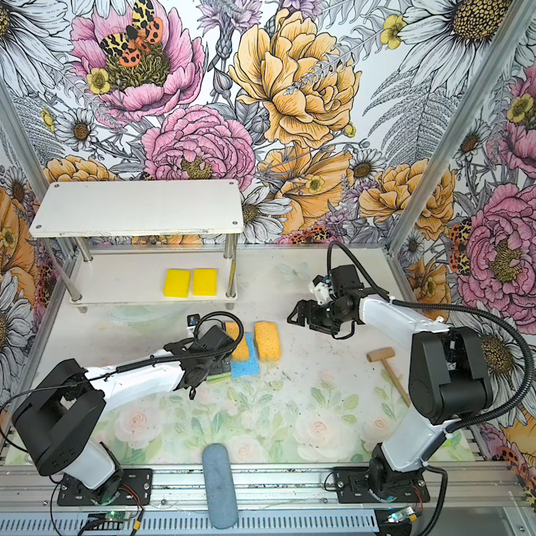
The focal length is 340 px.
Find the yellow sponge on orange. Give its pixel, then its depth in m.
(177, 281), 1.042 m
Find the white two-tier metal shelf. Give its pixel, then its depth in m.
(106, 241), 1.281 m
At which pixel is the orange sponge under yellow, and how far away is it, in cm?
(267, 333), 97.7 cm
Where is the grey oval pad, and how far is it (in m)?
(220, 492), 0.717 m
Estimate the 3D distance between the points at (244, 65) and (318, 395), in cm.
86.0
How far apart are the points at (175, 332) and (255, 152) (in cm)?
58.8
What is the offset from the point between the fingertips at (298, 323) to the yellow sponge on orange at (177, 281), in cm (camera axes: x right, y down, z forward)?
-35.3, -11.9, 8.6
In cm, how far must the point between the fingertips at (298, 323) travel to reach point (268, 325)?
9.0
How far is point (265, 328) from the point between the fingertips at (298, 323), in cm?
9.8
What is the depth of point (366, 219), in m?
1.211
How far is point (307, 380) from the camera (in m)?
0.927
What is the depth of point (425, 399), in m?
0.509
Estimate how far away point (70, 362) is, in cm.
48.7
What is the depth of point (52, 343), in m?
0.999
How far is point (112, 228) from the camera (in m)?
0.794
